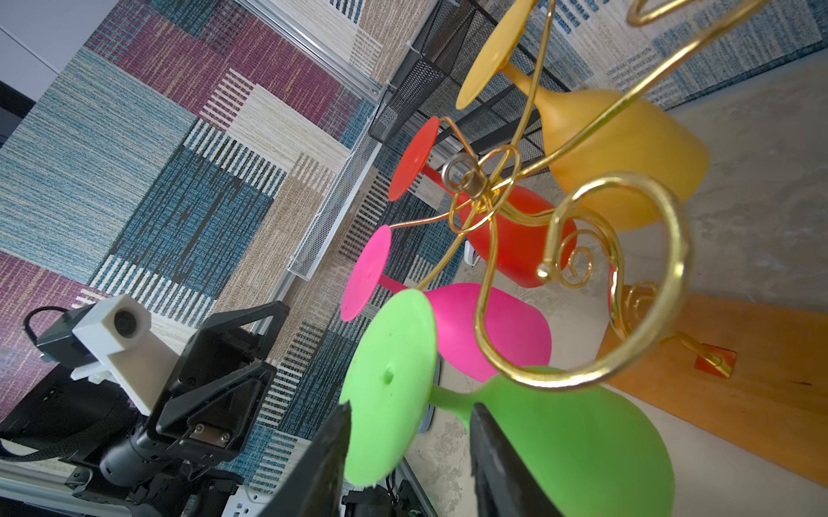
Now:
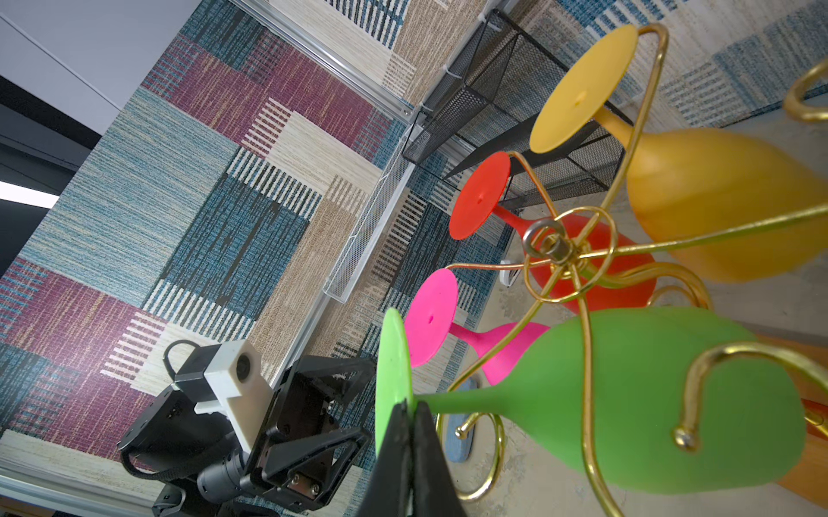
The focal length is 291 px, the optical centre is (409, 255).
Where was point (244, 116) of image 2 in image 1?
[202, 87]
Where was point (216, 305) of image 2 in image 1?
[173, 283]
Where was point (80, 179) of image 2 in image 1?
[14, 145]
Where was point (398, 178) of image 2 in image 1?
[366, 157]
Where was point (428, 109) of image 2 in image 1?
[394, 87]
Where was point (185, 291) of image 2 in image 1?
[138, 267]
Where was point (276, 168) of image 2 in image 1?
[237, 143]
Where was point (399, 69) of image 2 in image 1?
[366, 45]
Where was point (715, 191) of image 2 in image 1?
[620, 141]
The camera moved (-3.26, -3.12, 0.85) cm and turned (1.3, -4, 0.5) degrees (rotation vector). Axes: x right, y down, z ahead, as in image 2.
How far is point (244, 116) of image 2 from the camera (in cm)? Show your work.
Match in image 1: (202, 87)
Lens distortion: small, but non-square pixels can throw off triangulation
Estimated depth ~ 68.8 cm
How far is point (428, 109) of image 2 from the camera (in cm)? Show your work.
Match in image 1: (394, 87)
Lens distortion: small, but non-square pixels can throw off triangulation
Estimated depth ~ 69.1 cm
